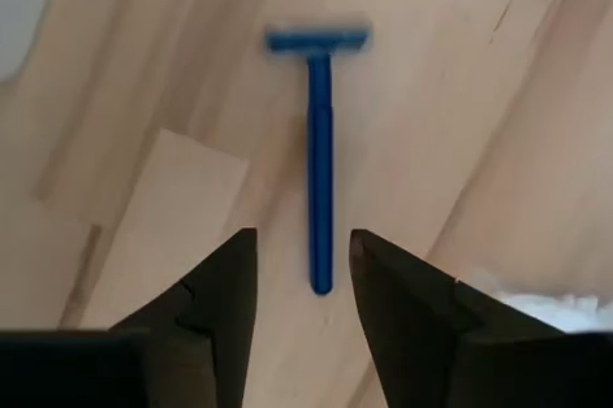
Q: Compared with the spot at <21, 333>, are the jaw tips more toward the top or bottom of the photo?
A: Top.
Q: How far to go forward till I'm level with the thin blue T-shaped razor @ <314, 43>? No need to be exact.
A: Roughly 8 centimeters.
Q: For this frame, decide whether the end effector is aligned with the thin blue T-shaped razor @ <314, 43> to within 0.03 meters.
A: No.
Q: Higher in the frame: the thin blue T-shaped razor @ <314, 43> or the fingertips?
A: The thin blue T-shaped razor @ <314, 43>.
